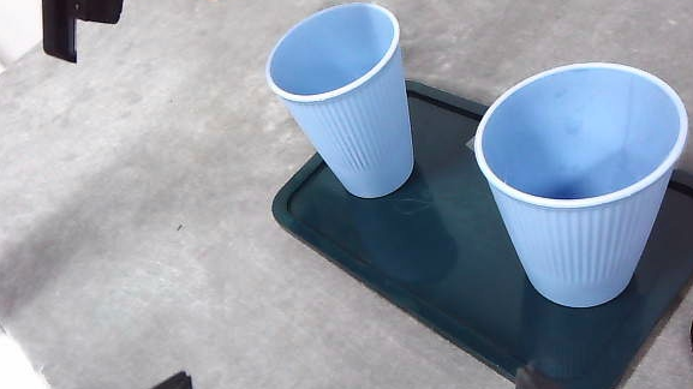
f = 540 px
Question: In a per-half count of items, which half's total, left or right, does the cup not add to?
[A] left
[B] right
Answer: A

Question: Hit the cup from its right side, as seen in the image: would it move toward the picture's middle?
[A] no
[B] yes
Answer: B

